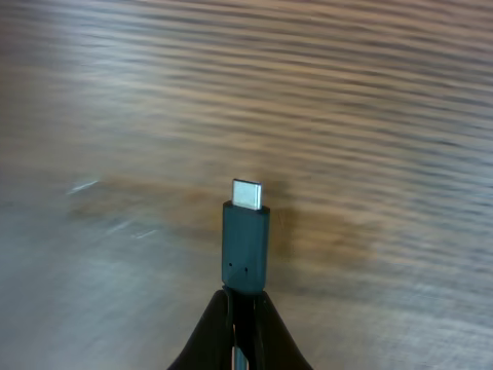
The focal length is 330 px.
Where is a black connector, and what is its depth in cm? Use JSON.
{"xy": [247, 215], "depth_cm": 8.5}
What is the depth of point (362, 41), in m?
0.082
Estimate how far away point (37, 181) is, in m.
0.099
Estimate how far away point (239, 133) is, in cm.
9.0
